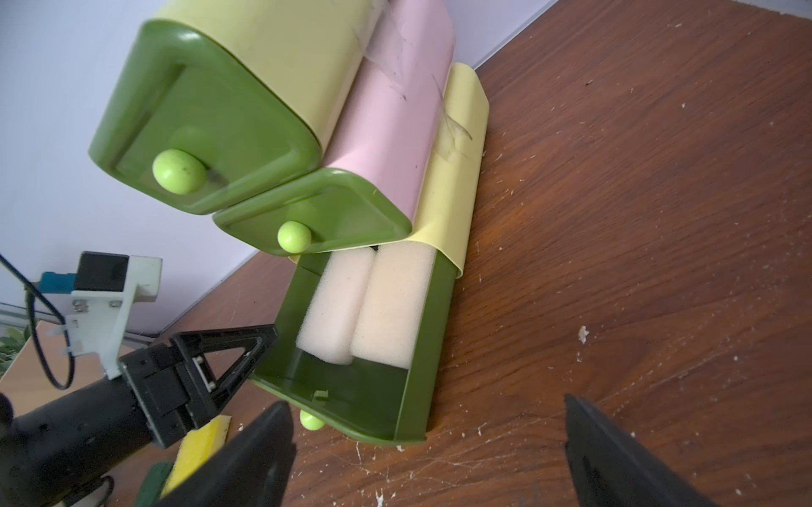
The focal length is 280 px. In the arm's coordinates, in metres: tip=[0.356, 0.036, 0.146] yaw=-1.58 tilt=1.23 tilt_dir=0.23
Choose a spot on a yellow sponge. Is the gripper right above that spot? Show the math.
Yellow sponge: at (204, 440)
Spot straight below the gripper: (532, 458)
Offset right in the image ≈ -0.383 m
Offset up in the image ≈ 0.032 m
Image right, in the arm's axes = (cos(yaw), sin(yaw)) = (cos(-1.58), sin(-1.58)) = (-0.009, -1.000)
Image up, in the arm's axes = (-sin(yaw), cos(yaw)) = (1.000, -0.009)
Move = offset right * image right + offset up * image up = -0.383 * (-0.009, -1.000) + 0.032 * (1.000, -0.009) = (0.035, 0.383) m
Goal = tip + move = (0.356, 0.036) + (0.035, 0.383) = (0.391, 0.419) m
Length of the move = sqrt(0.035^2 + 0.383^2) = 0.385 m
Lined up (within 0.02 m)? 0.385 >= 0.02, so no
